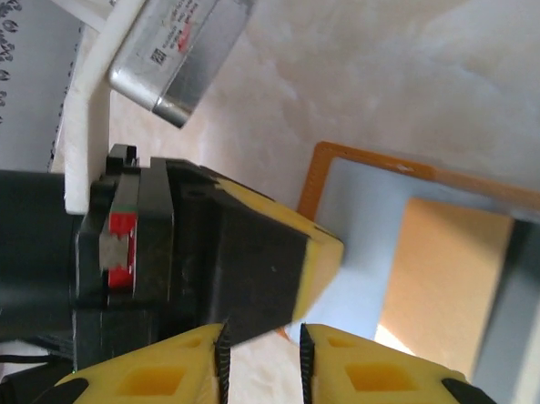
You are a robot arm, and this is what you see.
front-most of the point at <337, 162>, the point at <504, 93>:
The point at <504, 93>.
front-most of the point at <0, 93>, the point at <88, 77>:
The point at <88, 77>.
front-most of the point at <300, 129>, the point at <466, 317>:
The point at <466, 317>.
Euclidean the point at <88, 77>–the point at <0, 93>:
46.3 centimeters.
depth at the point at <205, 314>:
12.3 centimeters.
the point at <205, 314> / the point at <300, 129> distance:
10.9 centimeters.
distance from the point at <466, 317> to the point at <337, 162>:
8.5 centimeters.
